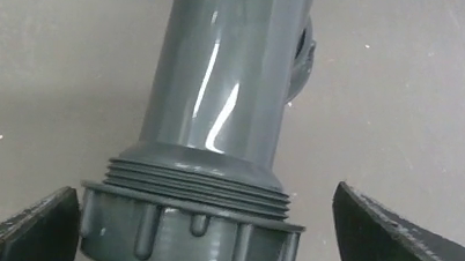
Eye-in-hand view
How far to the left or right of where the gripper is pointing is the dark grey angled branch fitting @ (x=227, y=52)? Use inches.

right by 0.2

how far in front of the tool tip is the dark grey angled branch fitting @ (x=227, y=52), along the approach
Use inches. Number only.

0.7

